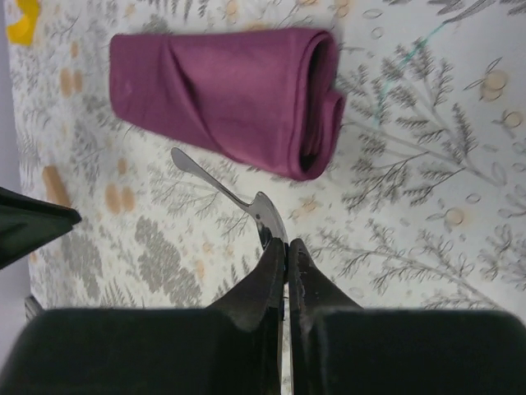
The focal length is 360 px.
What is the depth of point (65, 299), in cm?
61.9
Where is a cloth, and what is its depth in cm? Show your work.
Pixel: (231, 92)
Endpoints: (226, 34), (226, 156)
Size in pixels = 156 − 34 = 122 px
Real size ≈ 8.9 cm
Distance = focal length × real size ÷ size in pixels = 360 × 8.9 ÷ 122 = 26.3 cm
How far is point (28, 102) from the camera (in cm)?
58.4
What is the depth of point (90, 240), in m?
0.503
